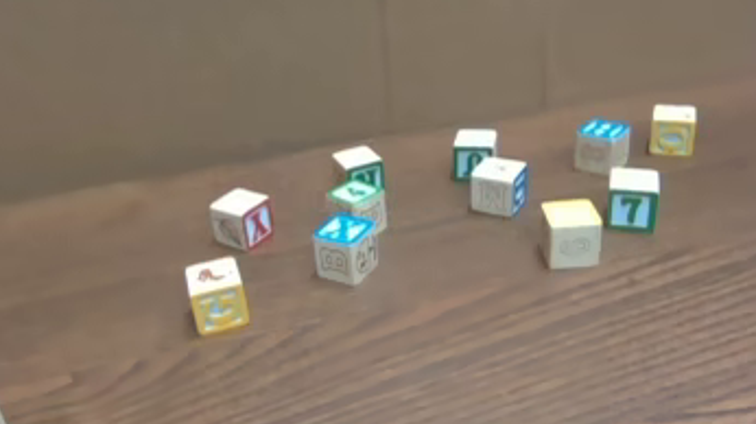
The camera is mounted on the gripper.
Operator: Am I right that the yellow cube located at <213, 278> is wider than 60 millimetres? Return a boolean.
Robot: False
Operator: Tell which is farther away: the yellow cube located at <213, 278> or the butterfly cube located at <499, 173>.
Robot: The butterfly cube.
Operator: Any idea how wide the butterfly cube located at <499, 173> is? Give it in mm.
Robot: 39 millimetres.
